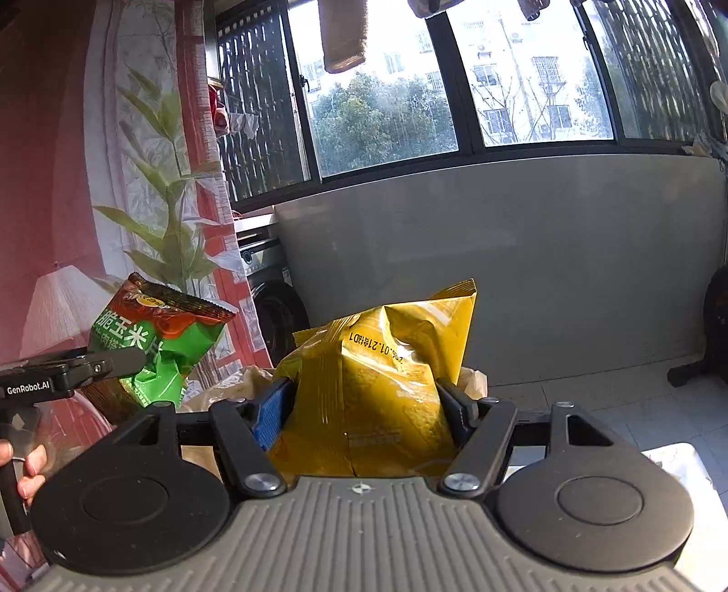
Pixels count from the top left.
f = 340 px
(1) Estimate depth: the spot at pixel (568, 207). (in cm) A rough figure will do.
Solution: 115
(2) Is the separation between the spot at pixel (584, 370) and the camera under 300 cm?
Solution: yes
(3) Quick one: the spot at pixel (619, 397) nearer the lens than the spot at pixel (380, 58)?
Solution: yes
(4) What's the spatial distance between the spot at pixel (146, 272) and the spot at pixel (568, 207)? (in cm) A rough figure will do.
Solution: 142
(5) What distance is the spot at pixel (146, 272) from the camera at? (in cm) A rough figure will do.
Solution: 59
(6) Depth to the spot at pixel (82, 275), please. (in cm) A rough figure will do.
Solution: 46
